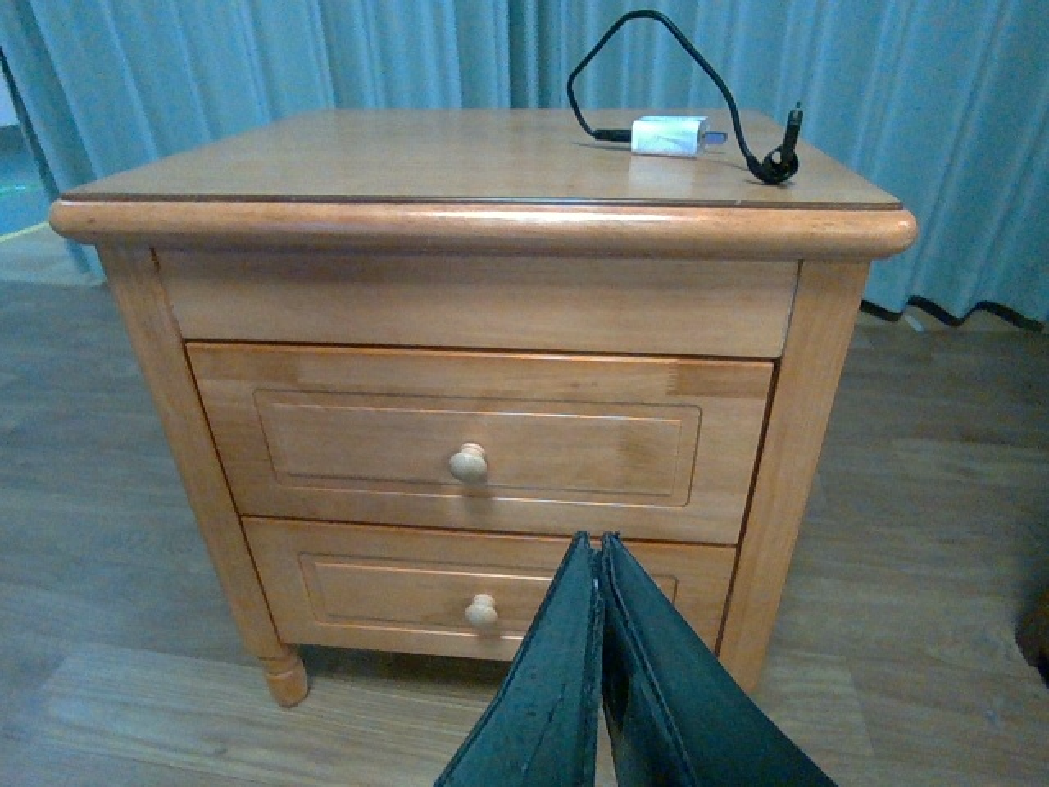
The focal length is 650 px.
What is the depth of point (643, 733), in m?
0.062
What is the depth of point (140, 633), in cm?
72.1
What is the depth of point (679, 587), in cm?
49.3
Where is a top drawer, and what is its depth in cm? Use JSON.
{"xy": [661, 307], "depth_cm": 37.6}
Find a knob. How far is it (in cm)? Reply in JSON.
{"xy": [467, 466], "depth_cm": 42.6}
